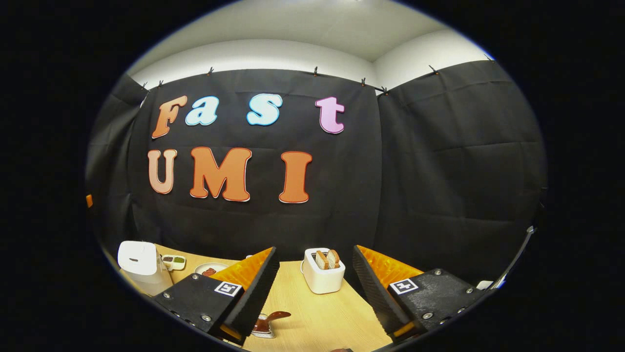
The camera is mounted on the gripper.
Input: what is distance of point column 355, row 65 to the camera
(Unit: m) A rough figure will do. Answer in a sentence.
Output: From where the picture was taken, point column 355, row 65 is about 0.99 m away.
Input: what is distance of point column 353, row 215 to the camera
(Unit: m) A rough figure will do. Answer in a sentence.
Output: From where the picture was taken, point column 353, row 215 is about 0.85 m away.
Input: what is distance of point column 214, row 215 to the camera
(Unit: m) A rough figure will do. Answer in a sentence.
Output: From where the picture was taken, point column 214, row 215 is about 0.68 m away.
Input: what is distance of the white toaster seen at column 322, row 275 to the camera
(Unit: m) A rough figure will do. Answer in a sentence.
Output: From where the picture was taken, the white toaster seen at column 322, row 275 is about 0.43 m away.
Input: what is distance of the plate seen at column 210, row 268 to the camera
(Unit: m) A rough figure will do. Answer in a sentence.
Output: From where the picture was taken, the plate seen at column 210, row 268 is about 0.50 m away.
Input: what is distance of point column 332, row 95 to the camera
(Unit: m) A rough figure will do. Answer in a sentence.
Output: From where the picture was taken, point column 332, row 95 is about 0.81 m away.
